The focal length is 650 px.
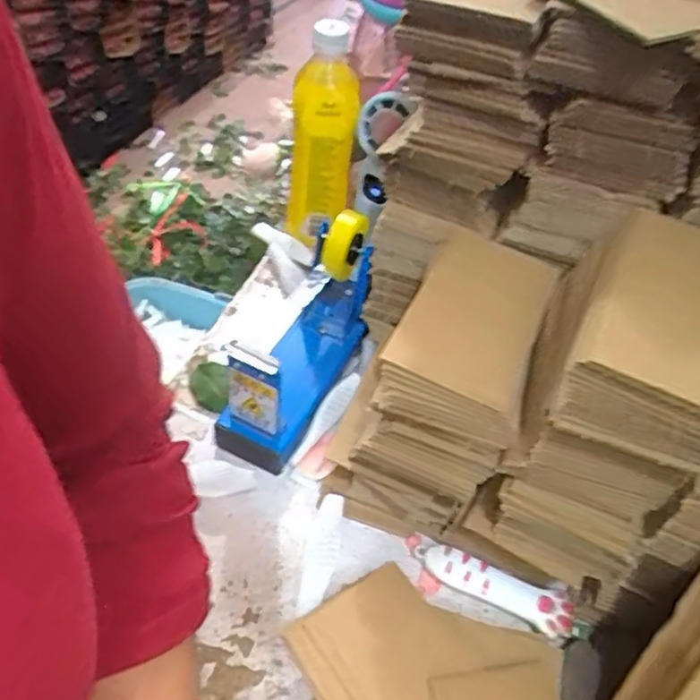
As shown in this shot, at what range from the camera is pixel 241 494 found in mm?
509

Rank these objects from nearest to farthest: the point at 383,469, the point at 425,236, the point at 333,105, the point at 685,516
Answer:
1. the point at 685,516
2. the point at 383,469
3. the point at 425,236
4. the point at 333,105

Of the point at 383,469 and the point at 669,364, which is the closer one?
the point at 669,364

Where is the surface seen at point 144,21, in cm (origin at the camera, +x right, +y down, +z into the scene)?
(-77.5, -124.1, 246.9)

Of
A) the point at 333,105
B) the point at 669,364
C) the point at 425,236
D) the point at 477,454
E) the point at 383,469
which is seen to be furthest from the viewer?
the point at 333,105

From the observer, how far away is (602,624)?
46.2cm

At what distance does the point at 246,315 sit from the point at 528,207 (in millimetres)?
313

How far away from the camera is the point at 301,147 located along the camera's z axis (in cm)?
62.6

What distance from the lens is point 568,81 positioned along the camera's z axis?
38.8cm

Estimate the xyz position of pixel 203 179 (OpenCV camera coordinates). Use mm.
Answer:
(-590, -687, 2637)

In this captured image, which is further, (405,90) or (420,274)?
(420,274)

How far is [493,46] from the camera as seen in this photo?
385 mm

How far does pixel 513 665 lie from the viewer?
41.5 cm

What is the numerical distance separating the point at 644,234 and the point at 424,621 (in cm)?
28.5

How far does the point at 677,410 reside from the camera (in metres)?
0.309

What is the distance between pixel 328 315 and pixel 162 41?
2400 mm

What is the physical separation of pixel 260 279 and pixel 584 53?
0.412 m

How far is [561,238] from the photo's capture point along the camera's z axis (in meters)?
0.453

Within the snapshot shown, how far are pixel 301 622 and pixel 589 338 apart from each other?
25.7 cm

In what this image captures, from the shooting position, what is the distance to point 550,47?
37.3 centimetres

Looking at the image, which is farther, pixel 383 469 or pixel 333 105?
pixel 333 105

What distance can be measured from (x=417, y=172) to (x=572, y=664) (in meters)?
0.356

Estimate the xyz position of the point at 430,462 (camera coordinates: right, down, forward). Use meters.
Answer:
(0.052, 0.073, 0.423)
